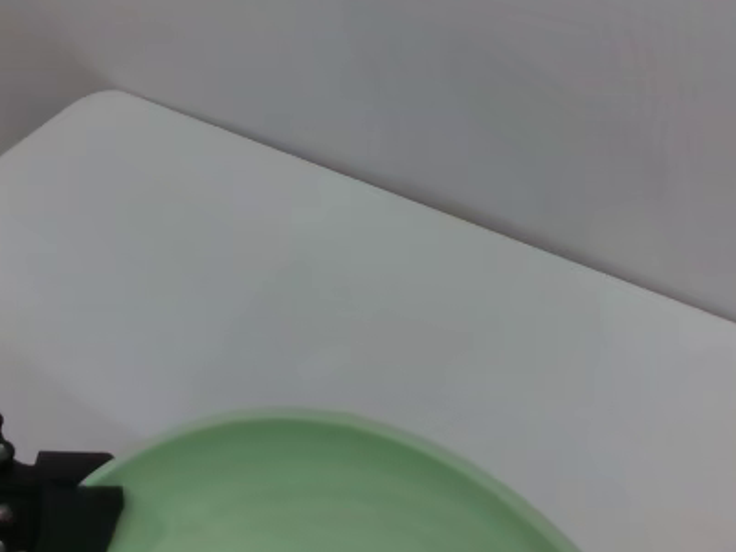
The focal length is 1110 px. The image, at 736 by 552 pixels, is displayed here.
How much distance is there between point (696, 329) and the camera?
49.0cm

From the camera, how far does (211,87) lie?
0.61 m

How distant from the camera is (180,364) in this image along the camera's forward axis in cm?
53.4

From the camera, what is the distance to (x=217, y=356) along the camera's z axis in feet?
1.74

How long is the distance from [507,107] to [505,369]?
0.12 m

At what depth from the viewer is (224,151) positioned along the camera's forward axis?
2.134 feet

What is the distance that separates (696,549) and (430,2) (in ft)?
0.77

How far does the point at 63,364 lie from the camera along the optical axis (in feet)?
1.81

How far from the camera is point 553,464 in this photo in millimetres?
455

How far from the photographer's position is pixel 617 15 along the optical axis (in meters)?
0.39

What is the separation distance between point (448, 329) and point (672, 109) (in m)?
0.15

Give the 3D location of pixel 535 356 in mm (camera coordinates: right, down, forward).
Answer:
(74, 36, 495)

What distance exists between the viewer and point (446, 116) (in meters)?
0.50

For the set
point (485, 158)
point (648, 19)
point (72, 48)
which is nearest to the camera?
point (648, 19)

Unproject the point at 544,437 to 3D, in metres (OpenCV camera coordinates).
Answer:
(0.073, 0.067, 0.465)

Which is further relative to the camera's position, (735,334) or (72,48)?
(72,48)

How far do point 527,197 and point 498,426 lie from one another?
110 millimetres

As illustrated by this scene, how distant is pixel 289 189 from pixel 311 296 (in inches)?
3.38

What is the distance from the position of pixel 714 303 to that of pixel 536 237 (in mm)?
90

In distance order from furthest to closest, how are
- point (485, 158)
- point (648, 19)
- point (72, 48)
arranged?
point (72, 48), point (485, 158), point (648, 19)

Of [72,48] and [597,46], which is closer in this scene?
[597,46]

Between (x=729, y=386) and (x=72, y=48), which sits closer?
(x=729, y=386)

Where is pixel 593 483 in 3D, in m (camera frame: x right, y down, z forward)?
(0.090, 0.082, 0.446)
